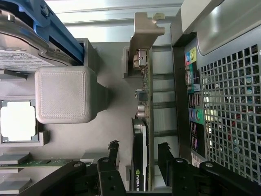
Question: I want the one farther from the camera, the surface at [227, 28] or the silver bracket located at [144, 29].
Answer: the surface at [227, 28]

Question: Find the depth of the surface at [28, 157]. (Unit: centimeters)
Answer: 21 centimeters

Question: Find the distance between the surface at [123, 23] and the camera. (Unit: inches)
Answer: 9 inches

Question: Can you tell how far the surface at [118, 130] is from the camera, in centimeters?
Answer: 22 centimeters

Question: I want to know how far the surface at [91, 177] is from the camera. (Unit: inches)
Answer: 4 inches

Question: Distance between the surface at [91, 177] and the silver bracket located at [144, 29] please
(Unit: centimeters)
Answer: 10 centimeters

